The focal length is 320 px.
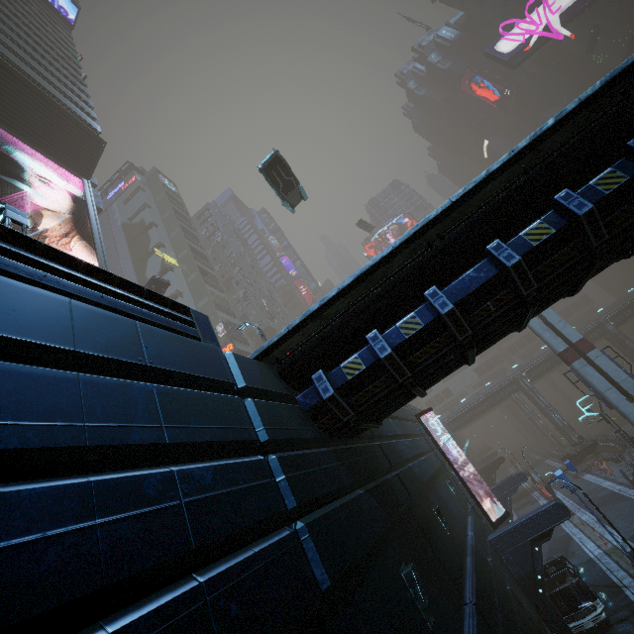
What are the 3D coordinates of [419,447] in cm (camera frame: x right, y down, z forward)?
(493, 626, 1524)

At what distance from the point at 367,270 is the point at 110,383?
177 inches

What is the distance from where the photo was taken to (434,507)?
35.9 feet

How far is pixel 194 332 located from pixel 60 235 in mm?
39241

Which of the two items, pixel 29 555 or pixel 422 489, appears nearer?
pixel 29 555

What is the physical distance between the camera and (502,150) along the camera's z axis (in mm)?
76375

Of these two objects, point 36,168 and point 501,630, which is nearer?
point 501,630

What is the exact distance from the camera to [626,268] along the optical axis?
74250 mm

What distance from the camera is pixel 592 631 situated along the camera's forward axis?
13883 mm

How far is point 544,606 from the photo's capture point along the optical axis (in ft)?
43.1

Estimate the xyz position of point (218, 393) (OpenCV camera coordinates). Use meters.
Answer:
(-1.39, 1.09, 4.48)

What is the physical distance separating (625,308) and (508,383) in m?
18.6

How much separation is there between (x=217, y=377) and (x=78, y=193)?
3392 cm

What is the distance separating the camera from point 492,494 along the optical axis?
24.4m

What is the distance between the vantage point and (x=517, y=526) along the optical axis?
1413 cm

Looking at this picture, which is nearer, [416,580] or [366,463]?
[416,580]

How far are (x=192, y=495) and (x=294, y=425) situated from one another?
283cm

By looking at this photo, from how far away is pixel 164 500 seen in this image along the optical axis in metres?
2.71

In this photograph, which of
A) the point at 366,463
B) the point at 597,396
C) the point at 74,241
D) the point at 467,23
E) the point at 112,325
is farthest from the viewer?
the point at 467,23

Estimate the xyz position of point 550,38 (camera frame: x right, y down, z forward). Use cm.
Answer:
(3464, -4140, 4706)

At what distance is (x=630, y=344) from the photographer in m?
43.3

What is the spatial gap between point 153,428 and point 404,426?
1444 cm

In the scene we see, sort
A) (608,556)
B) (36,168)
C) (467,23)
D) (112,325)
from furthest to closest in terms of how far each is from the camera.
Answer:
(467,23), (36,168), (608,556), (112,325)
